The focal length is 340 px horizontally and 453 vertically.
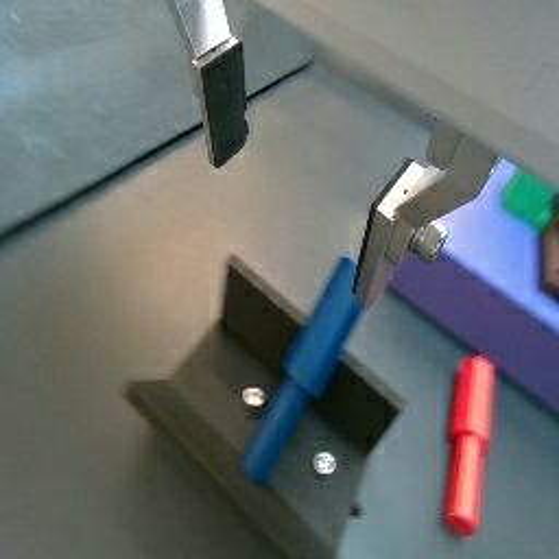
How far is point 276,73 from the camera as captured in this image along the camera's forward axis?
480 millimetres

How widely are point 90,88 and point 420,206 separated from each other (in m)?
0.30

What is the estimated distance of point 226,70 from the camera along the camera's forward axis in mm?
153

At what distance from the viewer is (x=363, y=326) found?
0.28 metres

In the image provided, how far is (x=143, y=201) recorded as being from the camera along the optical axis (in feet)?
0.97

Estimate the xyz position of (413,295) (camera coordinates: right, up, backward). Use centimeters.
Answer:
(12.1, -1.1, -29.2)

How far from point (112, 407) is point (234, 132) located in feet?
0.45

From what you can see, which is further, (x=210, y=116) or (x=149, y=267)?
(x=149, y=267)

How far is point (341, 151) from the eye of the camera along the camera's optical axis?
423 millimetres

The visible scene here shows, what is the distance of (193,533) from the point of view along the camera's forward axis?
6.81 inches

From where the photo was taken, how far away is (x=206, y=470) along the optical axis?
15.4 centimetres

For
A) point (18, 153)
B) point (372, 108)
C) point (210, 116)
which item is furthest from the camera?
point (372, 108)

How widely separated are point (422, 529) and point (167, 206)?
0.858ft

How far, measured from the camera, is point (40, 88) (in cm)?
26.2

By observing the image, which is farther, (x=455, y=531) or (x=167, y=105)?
(x=167, y=105)

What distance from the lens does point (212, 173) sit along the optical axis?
13.40 inches

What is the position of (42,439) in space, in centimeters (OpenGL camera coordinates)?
(-12.3, -6.5, -18.0)

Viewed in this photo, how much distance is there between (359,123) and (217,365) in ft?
1.20

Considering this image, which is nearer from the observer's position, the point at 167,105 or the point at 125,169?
the point at 125,169

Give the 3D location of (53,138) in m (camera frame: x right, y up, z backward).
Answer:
(-0.173, 0.083, -0.265)

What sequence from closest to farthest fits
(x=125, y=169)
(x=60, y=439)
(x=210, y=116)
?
(x=210, y=116)
(x=60, y=439)
(x=125, y=169)

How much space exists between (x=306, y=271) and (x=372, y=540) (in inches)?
6.22

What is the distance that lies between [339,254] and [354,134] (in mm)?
196
